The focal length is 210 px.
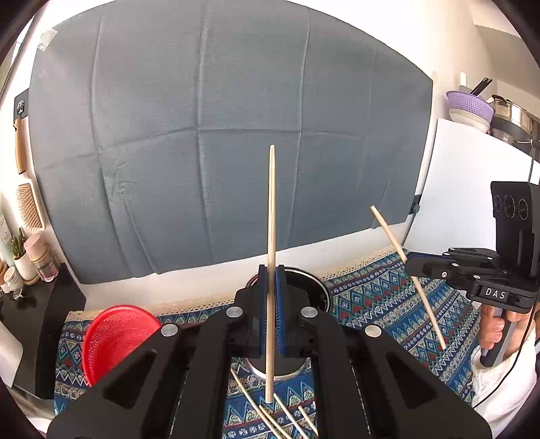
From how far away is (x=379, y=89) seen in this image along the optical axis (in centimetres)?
42.5

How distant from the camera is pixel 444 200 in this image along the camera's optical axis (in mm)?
624

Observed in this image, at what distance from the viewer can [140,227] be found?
0.372 m

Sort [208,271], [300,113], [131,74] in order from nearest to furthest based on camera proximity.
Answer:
[131,74]
[300,113]
[208,271]

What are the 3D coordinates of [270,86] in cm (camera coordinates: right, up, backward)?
(0.2, 25.5, -33.9)

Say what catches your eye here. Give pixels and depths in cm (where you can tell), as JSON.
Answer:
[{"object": "patterned table", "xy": [388, 304], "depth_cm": 40.5}, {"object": "grey backdrop", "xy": [203, 152], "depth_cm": 35.5}, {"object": "wooden chopstick", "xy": [272, 236]}]

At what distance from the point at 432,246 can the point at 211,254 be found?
88.5cm

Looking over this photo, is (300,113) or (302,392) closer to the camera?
(302,392)

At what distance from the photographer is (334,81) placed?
1.234 ft

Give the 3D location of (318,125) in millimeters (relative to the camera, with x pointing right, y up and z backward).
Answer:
(109, 207, -417)

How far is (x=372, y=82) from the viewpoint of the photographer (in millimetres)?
406

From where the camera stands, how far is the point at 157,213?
375 millimetres

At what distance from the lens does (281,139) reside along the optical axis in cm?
40.2

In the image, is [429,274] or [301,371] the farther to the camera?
[301,371]

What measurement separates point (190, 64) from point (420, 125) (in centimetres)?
74.3

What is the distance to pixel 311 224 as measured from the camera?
55.1 centimetres

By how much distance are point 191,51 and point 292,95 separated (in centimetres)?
21.7

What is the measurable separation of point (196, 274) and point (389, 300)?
478 mm
